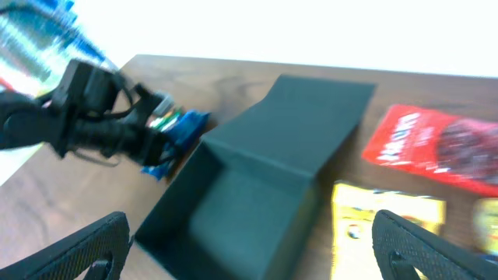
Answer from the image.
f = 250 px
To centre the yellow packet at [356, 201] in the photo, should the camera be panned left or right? Right.
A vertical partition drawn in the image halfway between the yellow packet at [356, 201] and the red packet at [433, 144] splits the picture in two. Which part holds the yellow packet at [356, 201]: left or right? Left.
